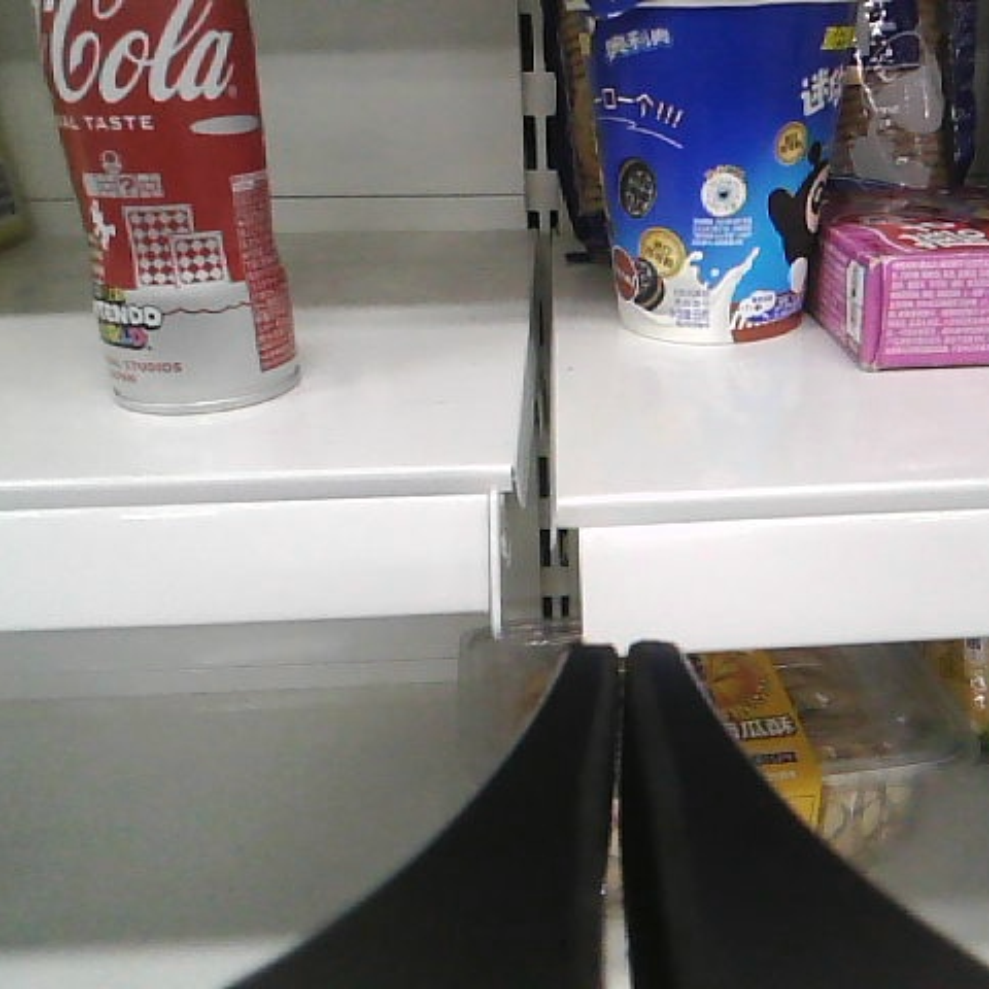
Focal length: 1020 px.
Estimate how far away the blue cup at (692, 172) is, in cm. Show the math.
Actual size ≈ 7.5 cm
Edge pixels: (602, 172), (829, 172)
Size in pixels = 829 - 602 = 227 px
Distance from the camera = focal length · actual size / size in pixels = 1020 · 7.5 / 227 = 33.7 cm
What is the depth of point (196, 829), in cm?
55.7
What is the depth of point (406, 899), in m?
0.068
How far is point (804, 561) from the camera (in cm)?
22.6
